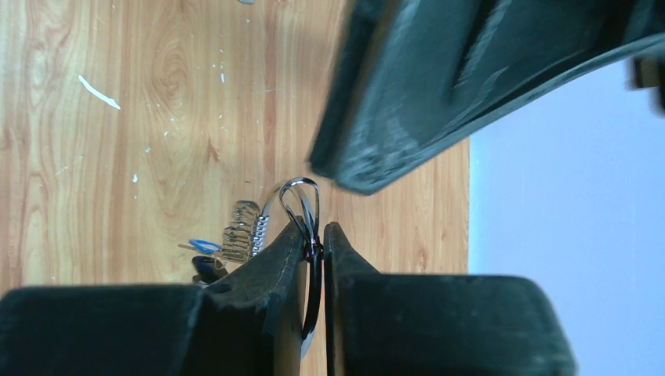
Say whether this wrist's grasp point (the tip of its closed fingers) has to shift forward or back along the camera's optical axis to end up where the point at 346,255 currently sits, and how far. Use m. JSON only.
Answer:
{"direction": "back", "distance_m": 0.048}

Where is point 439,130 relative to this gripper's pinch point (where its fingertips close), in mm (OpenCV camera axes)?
(33, -32, -67)

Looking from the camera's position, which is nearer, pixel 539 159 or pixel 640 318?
pixel 640 318

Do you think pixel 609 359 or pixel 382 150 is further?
pixel 609 359

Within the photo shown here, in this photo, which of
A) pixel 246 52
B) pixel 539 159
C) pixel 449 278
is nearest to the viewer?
pixel 449 278

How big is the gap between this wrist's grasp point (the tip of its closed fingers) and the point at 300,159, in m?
0.247

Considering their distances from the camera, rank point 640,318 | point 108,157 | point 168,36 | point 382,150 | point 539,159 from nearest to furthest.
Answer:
point 382,150 < point 108,157 < point 168,36 < point 640,318 < point 539,159

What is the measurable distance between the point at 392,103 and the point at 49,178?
277 mm

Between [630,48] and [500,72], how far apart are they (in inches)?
1.38

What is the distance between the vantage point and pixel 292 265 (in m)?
0.101

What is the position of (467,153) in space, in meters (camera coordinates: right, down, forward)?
(0.264, -0.063, 0.639)

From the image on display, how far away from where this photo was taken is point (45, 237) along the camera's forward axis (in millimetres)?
243

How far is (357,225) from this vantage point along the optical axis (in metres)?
0.450

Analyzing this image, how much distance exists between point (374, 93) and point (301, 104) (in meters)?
0.329

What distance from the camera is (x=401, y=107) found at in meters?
0.077

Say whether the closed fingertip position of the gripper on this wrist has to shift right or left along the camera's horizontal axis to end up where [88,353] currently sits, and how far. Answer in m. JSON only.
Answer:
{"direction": "left", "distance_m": 0.016}

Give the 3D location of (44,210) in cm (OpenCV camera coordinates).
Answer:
(-20.7, 1.8, 24.2)

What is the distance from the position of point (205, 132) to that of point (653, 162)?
594 millimetres

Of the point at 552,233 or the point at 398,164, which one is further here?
the point at 552,233

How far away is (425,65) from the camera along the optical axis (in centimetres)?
7.5

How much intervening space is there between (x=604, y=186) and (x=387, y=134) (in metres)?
0.594

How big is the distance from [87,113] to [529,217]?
25.28 inches

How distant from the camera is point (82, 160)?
0.257m

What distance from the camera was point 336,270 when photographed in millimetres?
88

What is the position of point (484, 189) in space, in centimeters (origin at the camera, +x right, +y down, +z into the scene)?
(30.0, 0.6, 64.8)

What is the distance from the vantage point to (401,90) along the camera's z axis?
2.94 inches

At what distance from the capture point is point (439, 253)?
580 millimetres
